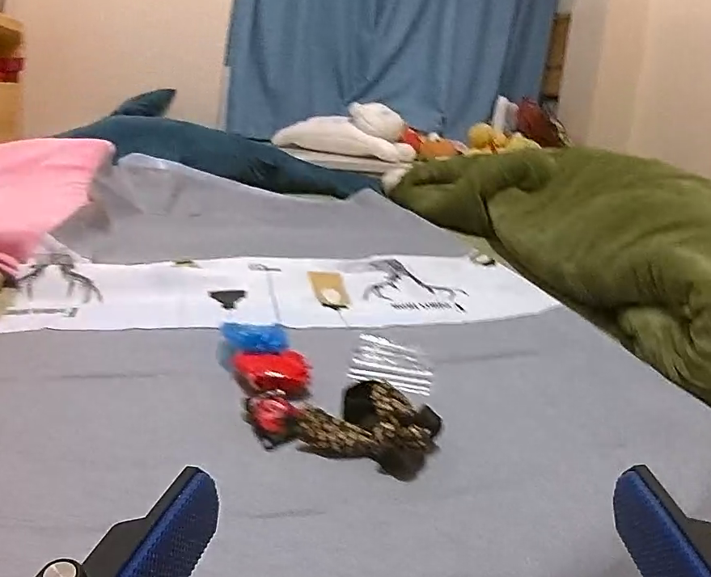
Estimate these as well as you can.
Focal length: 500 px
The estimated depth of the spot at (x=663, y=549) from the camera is 7.3cm.
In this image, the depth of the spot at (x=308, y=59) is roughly 207.4cm.
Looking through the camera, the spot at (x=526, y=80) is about 235.7cm away.
